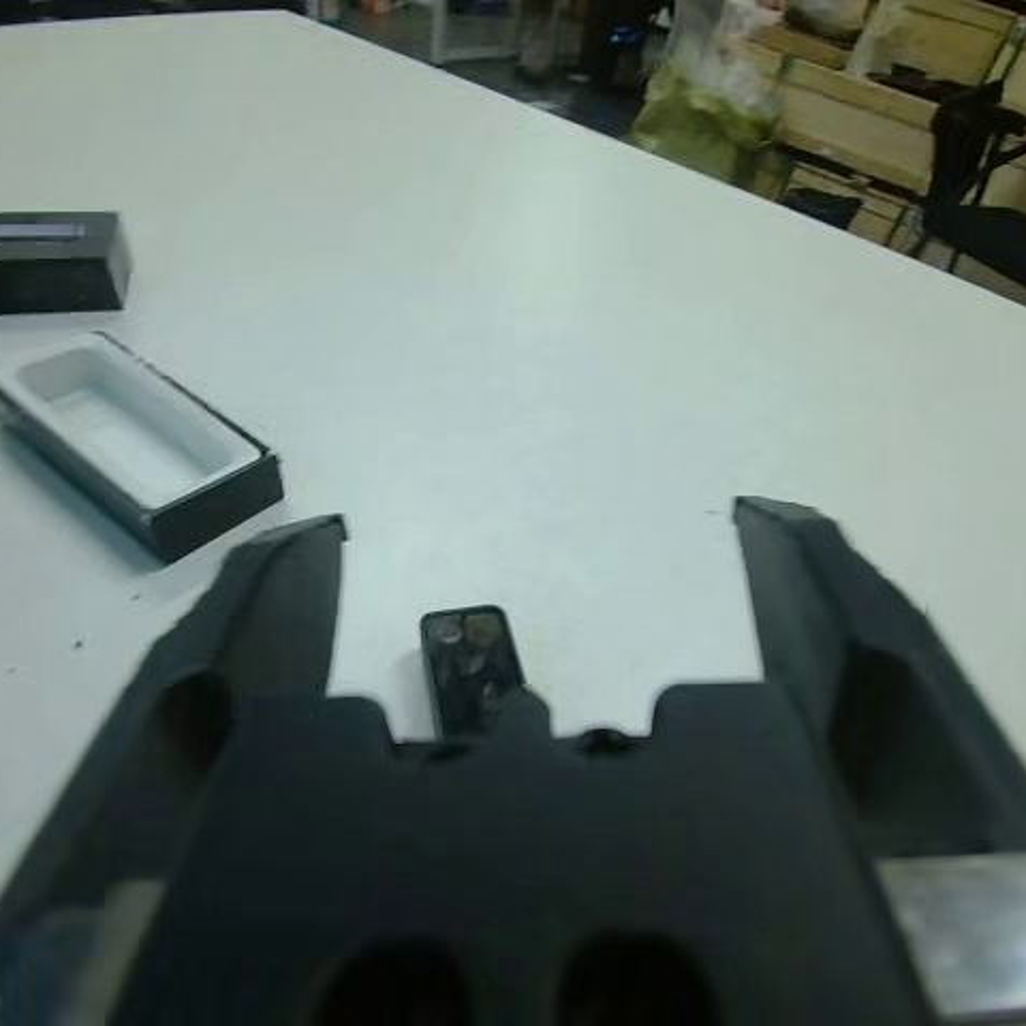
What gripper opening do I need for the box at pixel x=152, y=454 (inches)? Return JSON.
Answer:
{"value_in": 2.0}
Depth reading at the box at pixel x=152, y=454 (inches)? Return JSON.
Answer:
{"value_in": 9.3}
